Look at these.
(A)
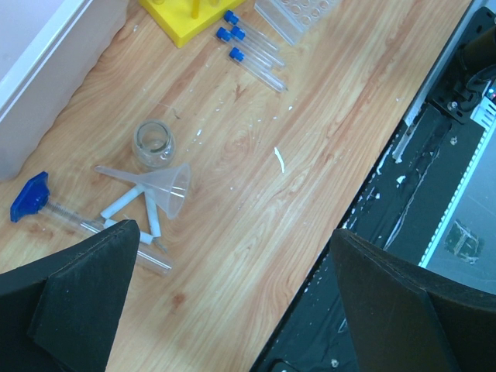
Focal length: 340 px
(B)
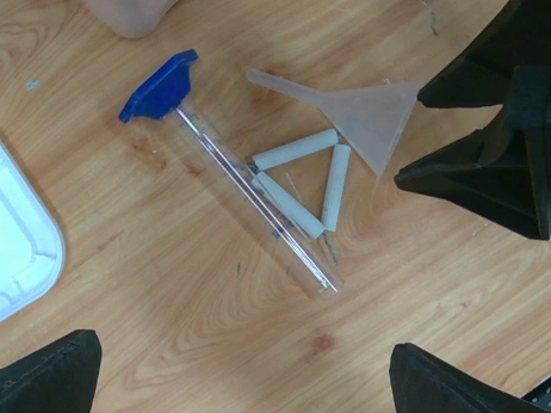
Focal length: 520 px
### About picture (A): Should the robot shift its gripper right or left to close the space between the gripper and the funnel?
left

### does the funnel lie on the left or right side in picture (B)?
right

